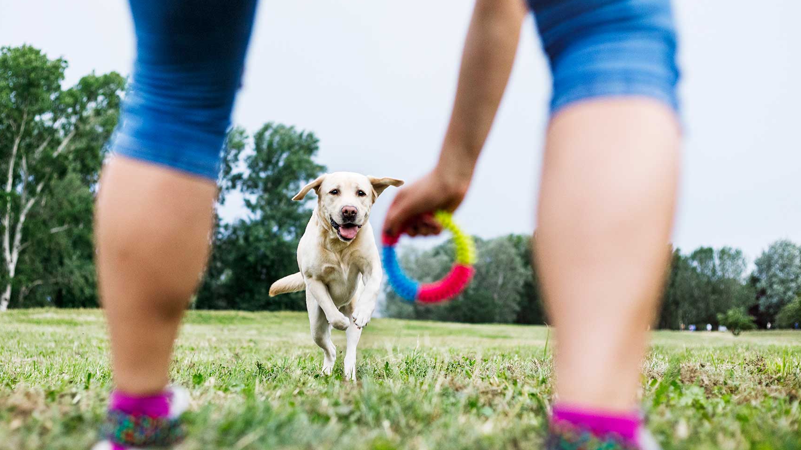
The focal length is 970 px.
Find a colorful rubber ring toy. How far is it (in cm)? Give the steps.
Position in the image: (445, 282)
Endpoints: (389, 283), (475, 250)
Apparent size = sqrt((475 - 389)**2 + (283 - 250)**2) = 92 px
Actual size ~ 14.8 cm
Depth = focal length * actual size / apparent size = 970 * 14.8 / 92 = 156.0 cm
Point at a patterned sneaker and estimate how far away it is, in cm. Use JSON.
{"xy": [139, 429], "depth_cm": 105.9}
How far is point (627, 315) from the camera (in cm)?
94.6
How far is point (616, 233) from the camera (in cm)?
94.7
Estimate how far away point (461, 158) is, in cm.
116.8
